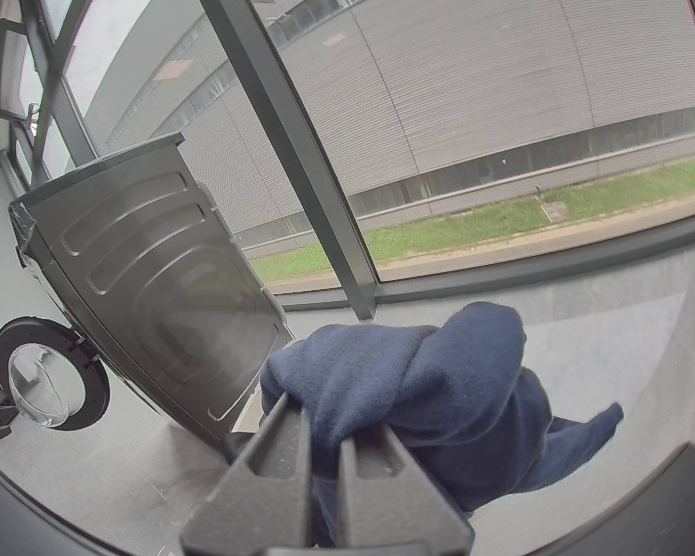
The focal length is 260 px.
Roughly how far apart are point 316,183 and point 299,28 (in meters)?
0.470

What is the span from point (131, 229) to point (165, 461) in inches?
33.58

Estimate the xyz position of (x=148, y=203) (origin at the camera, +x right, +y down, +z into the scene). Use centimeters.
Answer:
(-39.6, -13.9, 41.9)

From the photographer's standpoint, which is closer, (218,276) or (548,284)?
(218,276)

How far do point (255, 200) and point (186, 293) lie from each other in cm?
59.8

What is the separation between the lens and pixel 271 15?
50.8cm

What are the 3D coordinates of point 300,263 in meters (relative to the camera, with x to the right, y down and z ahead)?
(-0.205, -0.064, 1.140)

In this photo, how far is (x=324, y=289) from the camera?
1.186 m

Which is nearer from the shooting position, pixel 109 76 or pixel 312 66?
pixel 312 66

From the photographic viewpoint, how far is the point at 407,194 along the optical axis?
80.9cm

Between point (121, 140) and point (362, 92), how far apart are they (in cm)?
135.6

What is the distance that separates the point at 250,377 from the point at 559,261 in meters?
0.972

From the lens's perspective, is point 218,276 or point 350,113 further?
point 350,113

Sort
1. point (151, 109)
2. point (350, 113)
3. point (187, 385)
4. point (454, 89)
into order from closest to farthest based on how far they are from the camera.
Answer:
point (187, 385) < point (454, 89) < point (350, 113) < point (151, 109)

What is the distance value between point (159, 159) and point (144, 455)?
1.072 m

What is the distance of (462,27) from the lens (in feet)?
1.464

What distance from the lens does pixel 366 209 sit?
88.4 centimetres

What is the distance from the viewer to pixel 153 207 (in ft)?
1.405

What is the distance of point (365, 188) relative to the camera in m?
0.834

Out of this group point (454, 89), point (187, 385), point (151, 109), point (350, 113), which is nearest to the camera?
point (187, 385)

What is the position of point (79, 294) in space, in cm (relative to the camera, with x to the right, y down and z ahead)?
(-43.5, 4.5, 30.4)

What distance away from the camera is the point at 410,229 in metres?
0.885

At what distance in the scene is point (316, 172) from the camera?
0.749 meters
